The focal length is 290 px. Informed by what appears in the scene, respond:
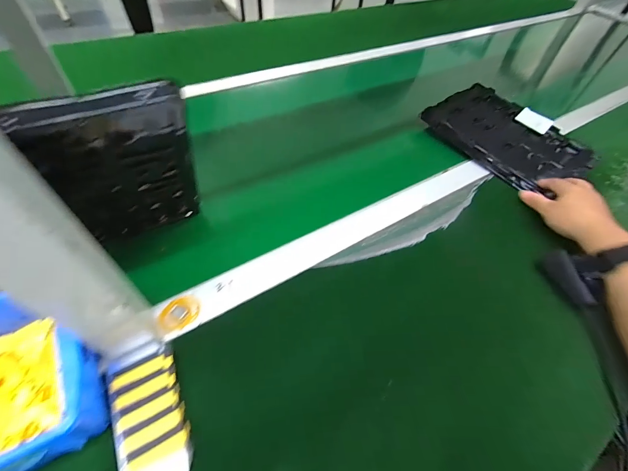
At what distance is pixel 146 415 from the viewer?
242mm

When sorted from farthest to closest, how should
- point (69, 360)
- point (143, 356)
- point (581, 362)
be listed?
point (581, 362), point (143, 356), point (69, 360)

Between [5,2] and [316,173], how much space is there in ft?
1.616

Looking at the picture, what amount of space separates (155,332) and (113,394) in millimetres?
56

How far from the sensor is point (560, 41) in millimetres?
1169

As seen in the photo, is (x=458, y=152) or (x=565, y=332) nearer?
(x=565, y=332)

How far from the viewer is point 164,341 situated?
28.4cm

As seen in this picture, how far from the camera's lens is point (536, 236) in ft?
1.239

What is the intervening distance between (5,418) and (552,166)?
76.1 cm

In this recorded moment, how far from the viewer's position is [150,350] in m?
0.274

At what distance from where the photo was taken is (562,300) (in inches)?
13.44

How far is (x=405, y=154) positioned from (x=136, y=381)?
0.535 m

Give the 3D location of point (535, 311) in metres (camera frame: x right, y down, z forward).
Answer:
(0.251, 0.086, 0.332)

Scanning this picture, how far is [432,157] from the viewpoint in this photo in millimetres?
546

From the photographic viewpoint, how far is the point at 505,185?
0.462 metres

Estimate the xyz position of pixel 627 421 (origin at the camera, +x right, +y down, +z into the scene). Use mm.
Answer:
(295, 176, 275)

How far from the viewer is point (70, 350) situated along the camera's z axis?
0.707ft

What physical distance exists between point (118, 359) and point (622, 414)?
470mm

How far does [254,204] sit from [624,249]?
56.3 centimetres

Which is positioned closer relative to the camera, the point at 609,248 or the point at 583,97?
the point at 609,248

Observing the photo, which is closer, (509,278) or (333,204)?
(509,278)

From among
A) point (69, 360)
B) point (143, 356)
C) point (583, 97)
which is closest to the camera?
point (69, 360)

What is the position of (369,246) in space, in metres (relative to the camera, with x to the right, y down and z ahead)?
(0.072, 0.015, 0.382)
